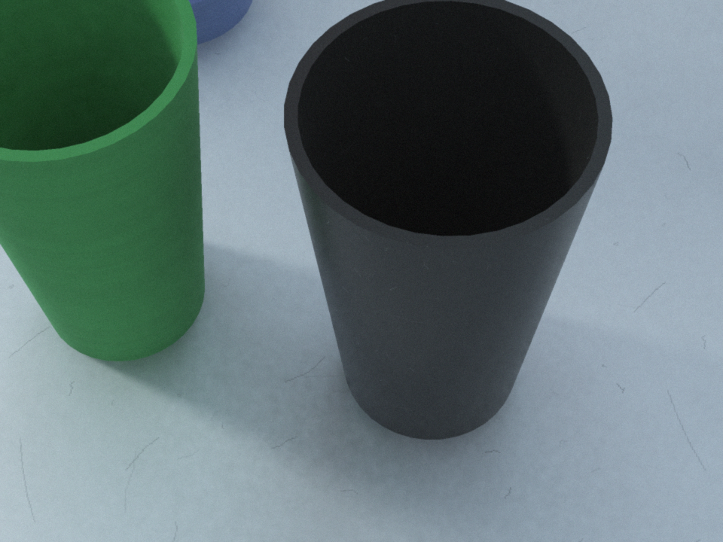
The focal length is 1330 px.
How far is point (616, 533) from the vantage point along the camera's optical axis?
35.0cm

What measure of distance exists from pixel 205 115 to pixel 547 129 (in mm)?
148

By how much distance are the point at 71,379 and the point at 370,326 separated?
109 mm

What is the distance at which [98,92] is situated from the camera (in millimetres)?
355

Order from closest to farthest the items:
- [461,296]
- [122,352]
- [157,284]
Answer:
[461,296] < [157,284] < [122,352]

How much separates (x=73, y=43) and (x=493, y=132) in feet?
0.359

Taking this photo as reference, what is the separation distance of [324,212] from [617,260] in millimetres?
146

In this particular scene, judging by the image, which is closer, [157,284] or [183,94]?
[183,94]

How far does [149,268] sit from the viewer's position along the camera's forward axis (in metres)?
0.338

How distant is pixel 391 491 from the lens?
1.172 feet

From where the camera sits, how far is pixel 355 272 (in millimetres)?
290

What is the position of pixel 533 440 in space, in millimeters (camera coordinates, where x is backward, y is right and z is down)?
(-365, 47, 46)

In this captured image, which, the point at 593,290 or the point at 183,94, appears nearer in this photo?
the point at 183,94

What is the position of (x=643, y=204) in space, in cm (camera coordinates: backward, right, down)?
(-40.6, 8.6, -2.0)

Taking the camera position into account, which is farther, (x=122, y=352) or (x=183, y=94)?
(x=122, y=352)

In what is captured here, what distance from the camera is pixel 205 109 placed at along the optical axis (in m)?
0.428

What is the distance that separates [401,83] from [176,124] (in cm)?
5.6

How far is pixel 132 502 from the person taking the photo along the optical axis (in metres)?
0.356

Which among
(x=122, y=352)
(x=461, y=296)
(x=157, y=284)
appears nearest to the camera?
(x=461, y=296)

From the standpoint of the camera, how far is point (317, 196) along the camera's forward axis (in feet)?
0.896

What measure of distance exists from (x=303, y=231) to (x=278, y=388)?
5.3 cm

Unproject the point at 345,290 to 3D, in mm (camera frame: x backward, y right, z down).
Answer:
(-303, -4, 5)

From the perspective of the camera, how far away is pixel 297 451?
364 mm
